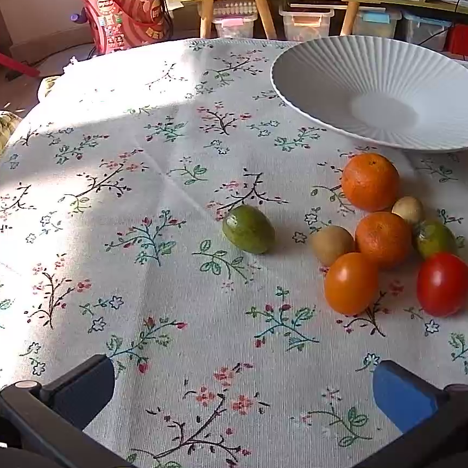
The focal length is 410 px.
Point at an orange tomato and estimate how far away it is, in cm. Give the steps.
Location: (351, 283)
Endpoints: (351, 252), (351, 316)
Apparent size = 316 - 252 = 64 px
Physical size ~ 3.6 cm
Depth = focal length * physical size / apparent size = 410 * 3.6 / 64 = 23.1 cm
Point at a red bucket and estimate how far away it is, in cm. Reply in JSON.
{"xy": [124, 11], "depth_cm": 103.6}
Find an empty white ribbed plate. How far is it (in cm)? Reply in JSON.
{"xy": [386, 94], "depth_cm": 36.2}
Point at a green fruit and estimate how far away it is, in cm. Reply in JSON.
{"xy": [435, 239], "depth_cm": 22.9}
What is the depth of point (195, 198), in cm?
29.5
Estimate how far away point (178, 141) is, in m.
0.34
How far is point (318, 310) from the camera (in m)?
0.23
